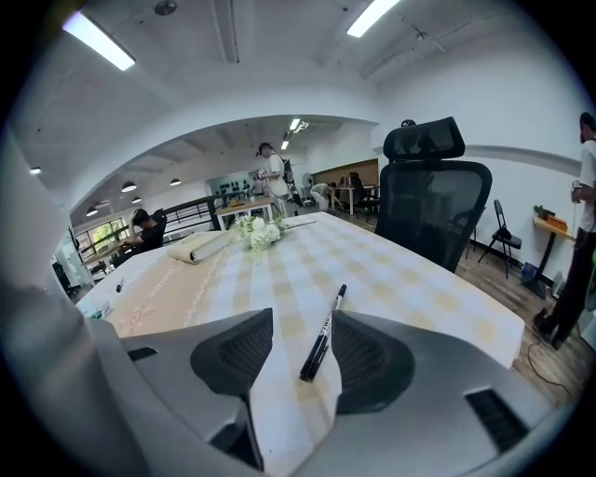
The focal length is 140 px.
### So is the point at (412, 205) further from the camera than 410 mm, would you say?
Yes.

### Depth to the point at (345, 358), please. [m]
0.084 m.

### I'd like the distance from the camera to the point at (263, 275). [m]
0.284 m.

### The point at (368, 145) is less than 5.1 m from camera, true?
Yes.

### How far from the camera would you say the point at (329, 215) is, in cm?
67.9 cm.

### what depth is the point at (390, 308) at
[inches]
6.6 in.

